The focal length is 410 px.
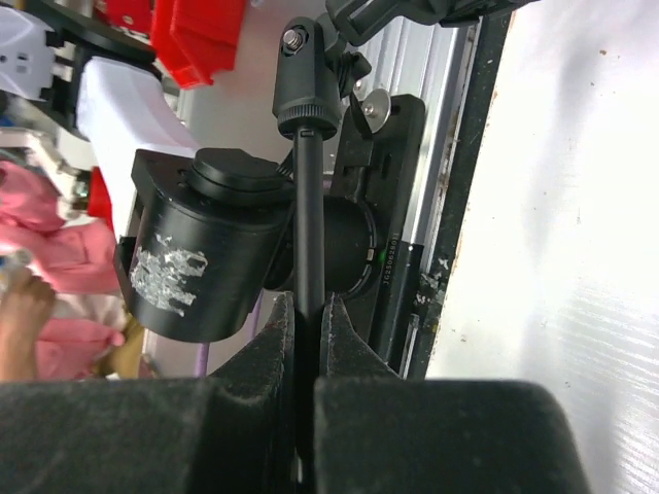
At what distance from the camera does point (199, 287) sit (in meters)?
0.174

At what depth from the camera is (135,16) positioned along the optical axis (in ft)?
5.110

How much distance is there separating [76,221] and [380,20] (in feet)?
3.691

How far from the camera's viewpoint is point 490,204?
0.199m

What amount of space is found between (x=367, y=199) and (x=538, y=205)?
11.0 centimetres

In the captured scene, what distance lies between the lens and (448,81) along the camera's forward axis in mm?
227

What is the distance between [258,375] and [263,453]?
0.022 metres

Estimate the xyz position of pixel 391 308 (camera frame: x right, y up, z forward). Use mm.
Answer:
(36, -36, 248)

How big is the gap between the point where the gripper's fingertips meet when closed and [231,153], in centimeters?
8.2

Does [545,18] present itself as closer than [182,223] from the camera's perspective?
No

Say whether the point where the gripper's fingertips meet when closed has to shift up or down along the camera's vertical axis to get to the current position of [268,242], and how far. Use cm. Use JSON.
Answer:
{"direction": "up", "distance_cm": 2.3}

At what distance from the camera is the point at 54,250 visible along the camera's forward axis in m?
0.952

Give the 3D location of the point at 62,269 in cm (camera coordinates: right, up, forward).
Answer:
(-62.9, -4.6, 93.2)

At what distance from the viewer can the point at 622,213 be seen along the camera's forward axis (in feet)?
0.503

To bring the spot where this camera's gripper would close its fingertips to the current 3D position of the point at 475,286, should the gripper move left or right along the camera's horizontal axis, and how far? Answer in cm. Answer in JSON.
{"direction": "right", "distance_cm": 7.8}

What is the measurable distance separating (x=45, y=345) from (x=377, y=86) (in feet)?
3.443

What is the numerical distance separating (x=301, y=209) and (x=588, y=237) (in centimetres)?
11.9

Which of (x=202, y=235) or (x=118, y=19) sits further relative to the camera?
(x=118, y=19)

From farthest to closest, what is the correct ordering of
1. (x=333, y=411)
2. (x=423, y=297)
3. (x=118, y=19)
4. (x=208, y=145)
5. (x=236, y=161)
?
(x=118, y=19) > (x=208, y=145) > (x=423, y=297) > (x=236, y=161) > (x=333, y=411)

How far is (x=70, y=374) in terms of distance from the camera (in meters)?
1.011

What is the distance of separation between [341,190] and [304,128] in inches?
5.96

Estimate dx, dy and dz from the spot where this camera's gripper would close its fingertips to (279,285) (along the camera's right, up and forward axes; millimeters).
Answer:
(-24, -1, 80)

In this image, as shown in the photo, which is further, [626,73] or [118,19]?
[118,19]

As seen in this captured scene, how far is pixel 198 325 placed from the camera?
0.182 meters

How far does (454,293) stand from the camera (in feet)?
0.694

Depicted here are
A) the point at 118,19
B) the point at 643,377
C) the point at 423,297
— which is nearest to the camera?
the point at 643,377

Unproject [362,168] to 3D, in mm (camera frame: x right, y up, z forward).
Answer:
(20, 53, 266)
